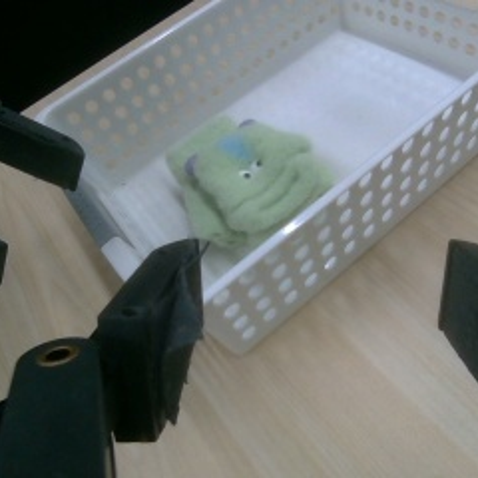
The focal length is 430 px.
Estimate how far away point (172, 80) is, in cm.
33.3
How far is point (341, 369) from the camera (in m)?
0.232
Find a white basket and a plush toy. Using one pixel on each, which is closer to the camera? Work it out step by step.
White basket: pixel (399, 78), depth ~ 34.5 cm
Plush toy: pixel (249, 172), depth ~ 27.2 cm
Comparison: 27.2 < 34.5
Closer: plush toy
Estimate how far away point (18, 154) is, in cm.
19.5
